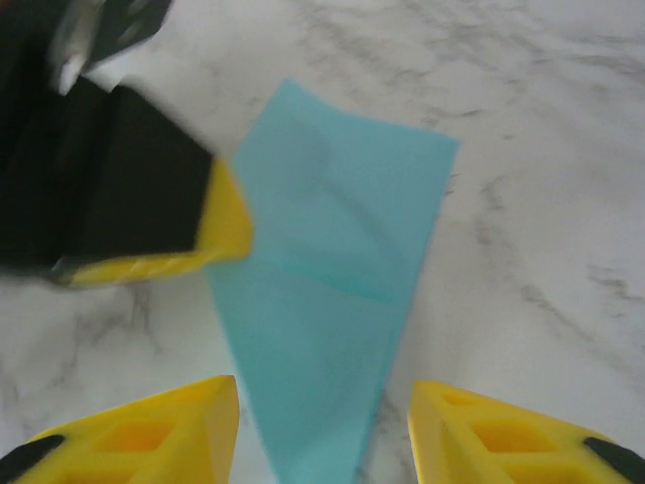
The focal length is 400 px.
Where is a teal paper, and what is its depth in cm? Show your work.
Position in the image: (344, 189)
Opposite edges: (260, 433), (356, 116)
Span in the image = sqrt((356 - 260)**2 + (433 - 116)**2) = 331 px
Real span ~ 16.2 cm
Depth = focal length * real span / span in the image = 400 * 16.2 / 331 = 19.6 cm
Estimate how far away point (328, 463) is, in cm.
15.0
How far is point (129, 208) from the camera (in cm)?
11.1
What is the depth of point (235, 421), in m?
0.092
